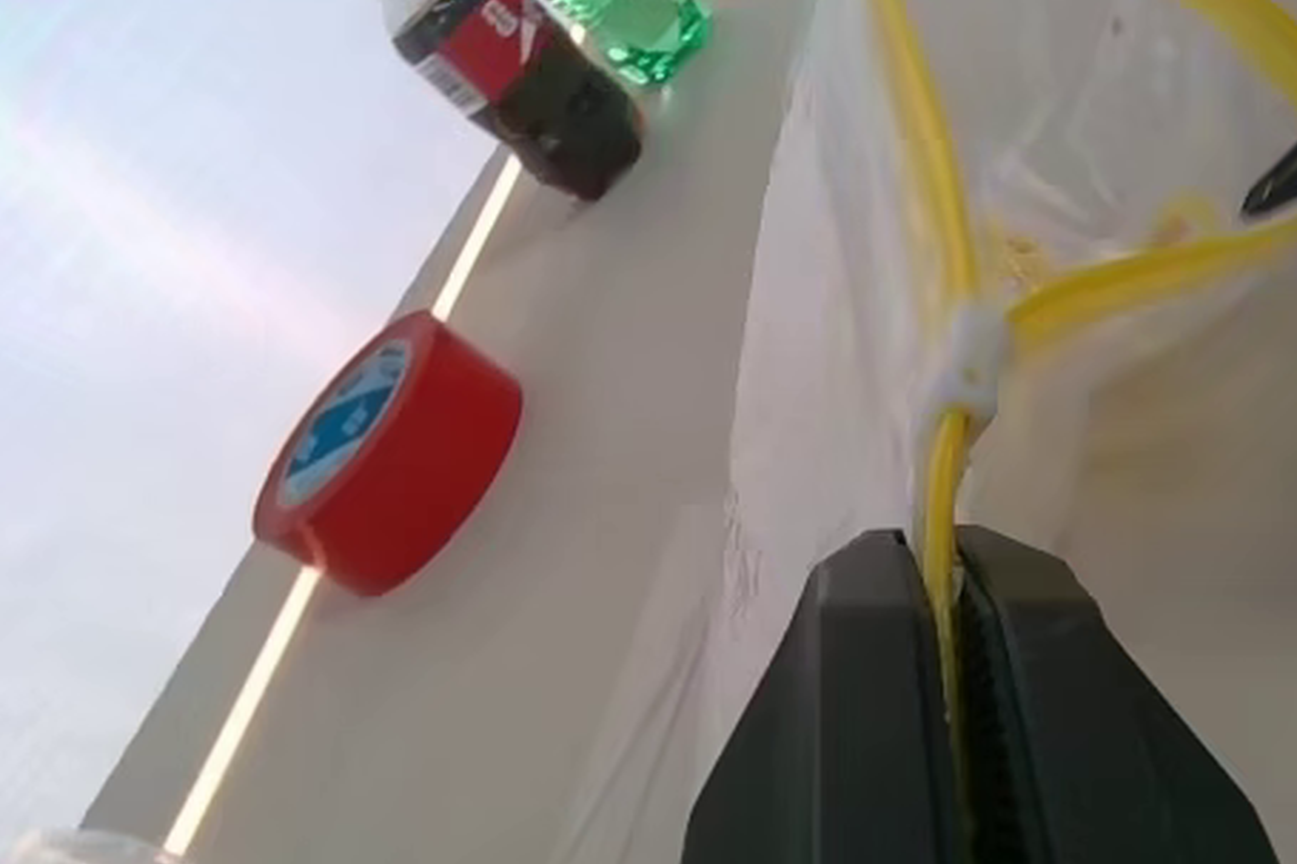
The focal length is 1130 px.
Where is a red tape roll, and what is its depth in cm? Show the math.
Position in the image: (406, 437)
Endpoints: (314, 565), (472, 348)
Apparent span = √((472 − 314)² + (565 − 348)²) = 268 px
Real span ≈ 10.2 cm
Depth = focal length × real span ÷ apparent span = 1130 × 10.2 ÷ 268 = 43.0 cm
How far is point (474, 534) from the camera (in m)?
0.41
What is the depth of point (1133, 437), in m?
0.20
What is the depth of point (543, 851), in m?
0.26
